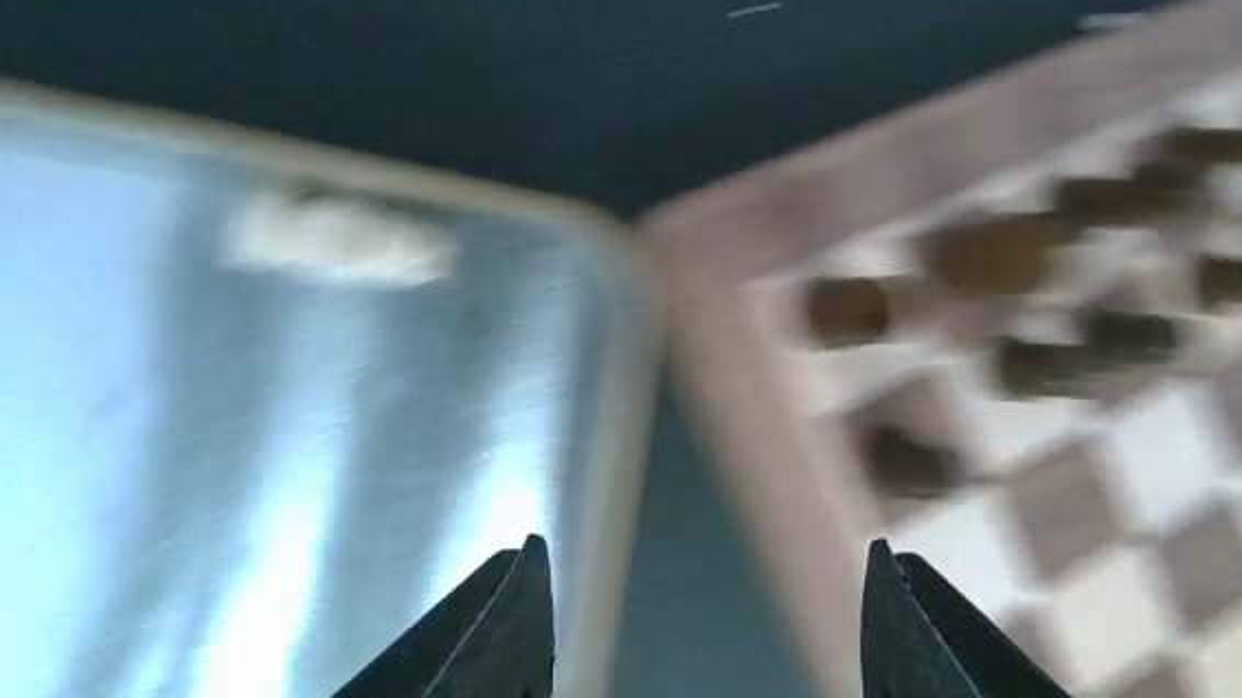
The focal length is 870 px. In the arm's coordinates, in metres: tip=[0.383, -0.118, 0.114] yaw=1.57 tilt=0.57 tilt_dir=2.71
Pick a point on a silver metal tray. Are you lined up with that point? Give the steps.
Silver metal tray: at (260, 464)
Where the gripper would land: (597, 473)
Error right in the image: about -0.072 m
Error up in the image: about 0.003 m
Image right, in the arm's axes = (cos(yaw), sin(yaw)) = (cos(1.57), sin(1.57)) = (0.001, 1.000)
Image up, in the arm's axes = (-sin(yaw), cos(yaw)) = (-1.000, 0.001)
Move = error right * image right + error up * image up = -0.072 * (0.001, 1.000) + 0.003 * (-1.000, 0.001) = (-0.003, -0.072) m
Goal = tip + move = (0.383, -0.118) + (-0.003, -0.072) = (0.380, -0.190) m
Length of the move = sqrt((-0.003)^2 + (-0.072)^2) = 0.072 m
Lined up (within 0.02 m)? 0.072 >= 0.02, so no
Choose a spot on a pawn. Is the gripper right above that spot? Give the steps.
Pawn: at (909, 468)
Where the gripper would land: (597, 473)
Error right in the image: about 0.064 m
Error up in the image: about 0.002 m
Image right, in the arm's axes = (cos(yaw), sin(yaw)) = (cos(1.57), sin(1.57)) = (0.001, 1.000)
Image up, in the arm's axes = (-sin(yaw), cos(yaw)) = (-1.000, 0.001)
Move = error right * image right + error up * image up = 0.064 * (0.001, 1.000) + 0.002 * (-1.000, 0.001) = (-0.002, 0.064) m
Goal = tip + move = (0.383, -0.118) + (-0.002, 0.064) = (0.381, -0.054) m
Length of the move = sqrt((-0.002)^2 + 0.064^2) = 0.064 m
Lined up (within 0.02 m)? 0.064 >= 0.02, so no
